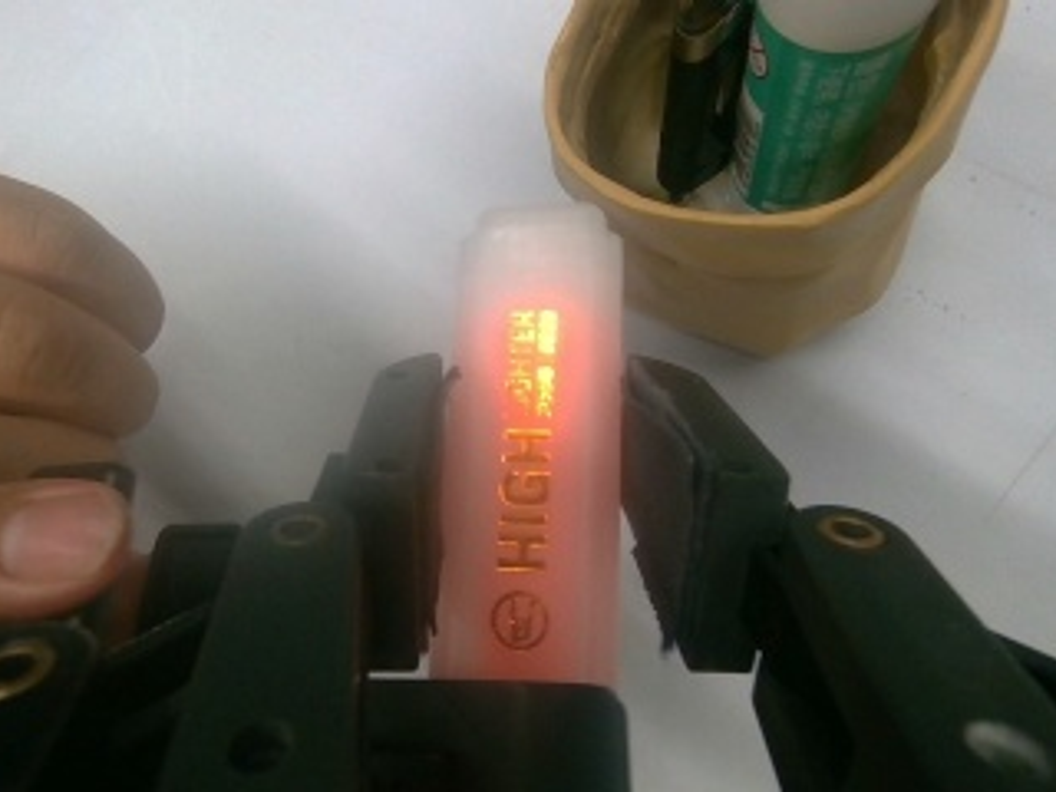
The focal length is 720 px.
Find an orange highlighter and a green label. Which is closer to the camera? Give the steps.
Orange highlighter: pixel (529, 480), depth ≈ 8.3 cm
Green label: pixel (816, 90), depth ≈ 11.3 cm
Compare the depths: 8.3 < 11.3
Closer to the camera: orange highlighter
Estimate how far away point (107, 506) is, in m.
0.086
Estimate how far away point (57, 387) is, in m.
0.118
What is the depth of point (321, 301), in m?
0.219
